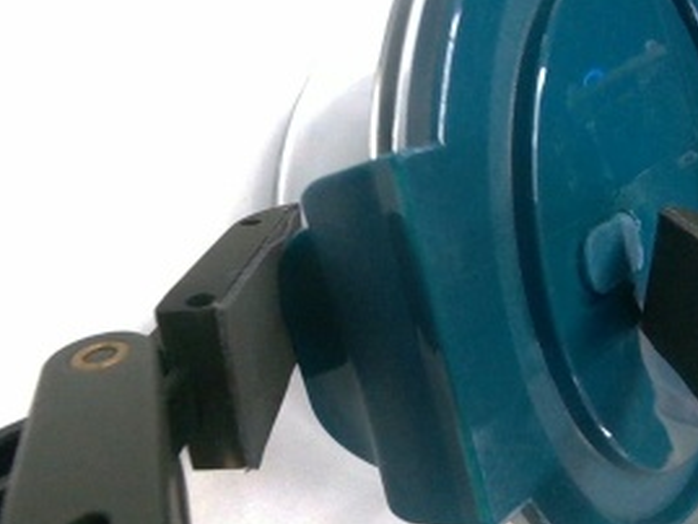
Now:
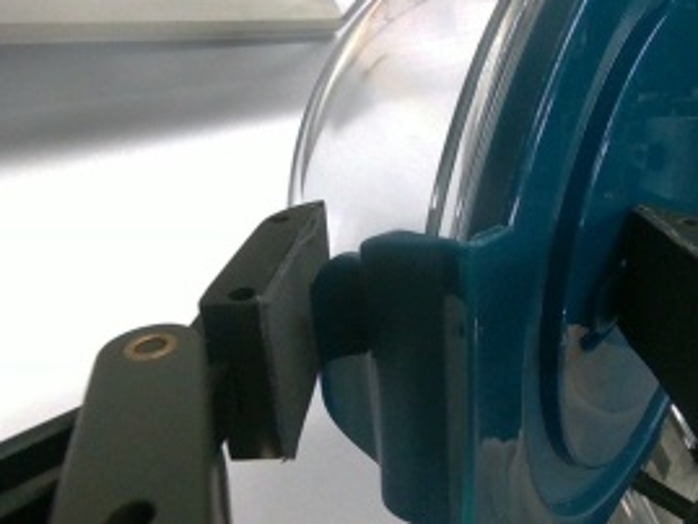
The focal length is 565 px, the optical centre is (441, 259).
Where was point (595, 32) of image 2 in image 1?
moved
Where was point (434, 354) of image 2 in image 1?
moved
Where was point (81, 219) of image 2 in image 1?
out of view
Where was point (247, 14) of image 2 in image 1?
out of view
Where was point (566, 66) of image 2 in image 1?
moved
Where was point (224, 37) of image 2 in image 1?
out of view
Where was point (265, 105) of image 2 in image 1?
out of view
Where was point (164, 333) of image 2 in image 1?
on the gripper
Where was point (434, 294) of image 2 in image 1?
moved
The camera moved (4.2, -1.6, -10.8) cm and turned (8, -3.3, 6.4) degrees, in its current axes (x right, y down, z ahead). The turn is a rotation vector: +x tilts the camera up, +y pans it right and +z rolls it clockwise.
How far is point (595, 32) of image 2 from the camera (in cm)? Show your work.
In image 1: it moved, so can't triangulate
Estimated depth ≈ 8.7 cm
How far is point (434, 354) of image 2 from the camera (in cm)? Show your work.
In image 1: it moved, so can't triangulate
Estimated depth ≈ 8.2 cm
